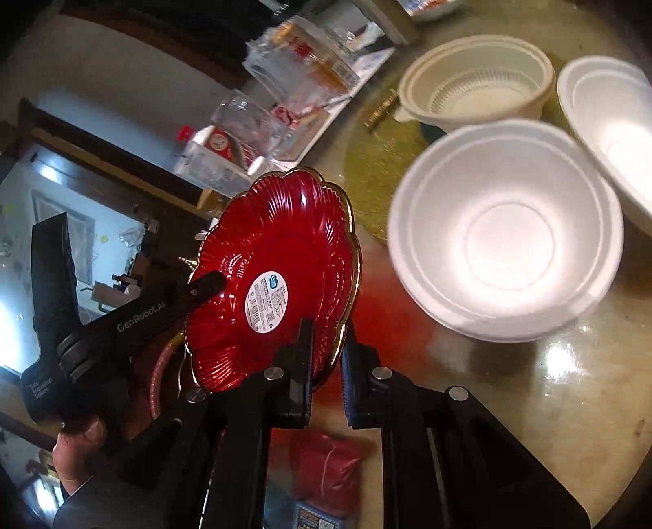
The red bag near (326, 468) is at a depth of 16.1 centimetres.
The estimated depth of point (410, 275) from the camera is 12.2 centimetres.
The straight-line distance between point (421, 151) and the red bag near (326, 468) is 30.3 centimetres.
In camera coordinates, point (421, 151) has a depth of 21.3 centimetres.
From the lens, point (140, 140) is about 128.4 centimetres away.
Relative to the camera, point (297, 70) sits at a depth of 33.0 centimetres.
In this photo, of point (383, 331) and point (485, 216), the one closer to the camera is point (485, 216).
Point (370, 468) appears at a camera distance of 16.1 centimetres.
